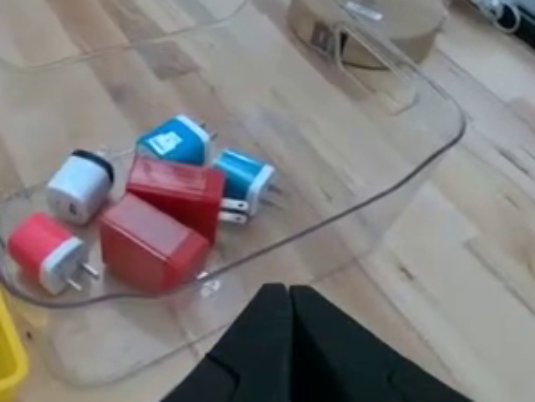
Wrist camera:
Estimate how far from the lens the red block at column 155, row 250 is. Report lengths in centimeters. 30.6
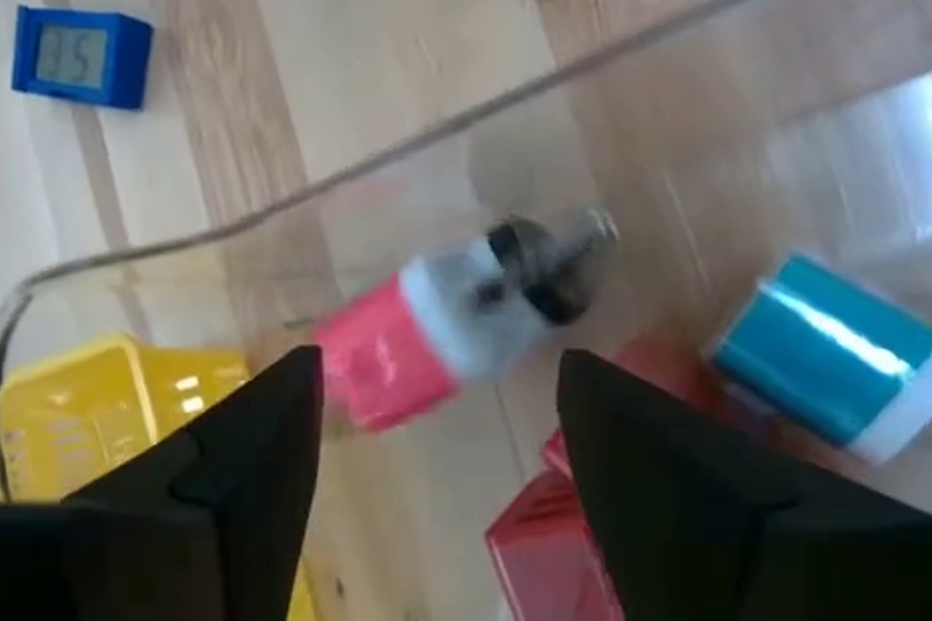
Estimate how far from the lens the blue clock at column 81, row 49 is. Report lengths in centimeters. 25.4
